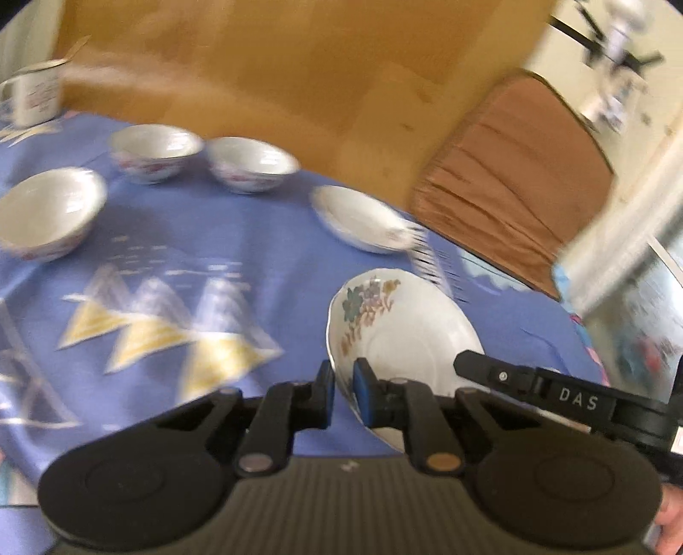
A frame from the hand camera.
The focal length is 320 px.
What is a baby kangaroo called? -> A joey
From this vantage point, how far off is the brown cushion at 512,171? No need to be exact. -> Roughly 45 centimeters
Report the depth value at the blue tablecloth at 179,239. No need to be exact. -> Roughly 22 centimeters
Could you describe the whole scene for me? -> A black gripper is holding a white dish with a floral decoration over a blue patterned cloth. Several white bowls and another dish sit on the cloth, with a mug at the far left. Behind them are a smooth brown wooden surface and a brown padded cushion.
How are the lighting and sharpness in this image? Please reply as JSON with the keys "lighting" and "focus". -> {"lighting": "bright and fairly even", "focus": "gripper fairly sharp, parts of the scene blurred"}
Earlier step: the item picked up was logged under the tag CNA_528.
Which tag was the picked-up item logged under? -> It was logged under the tag CNA_528.
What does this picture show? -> It shows a black gripper holding a flower-decorated white dish above a blue cloth set with several white bowls.
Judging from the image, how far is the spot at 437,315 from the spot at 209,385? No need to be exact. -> Roughly 14 centimeters
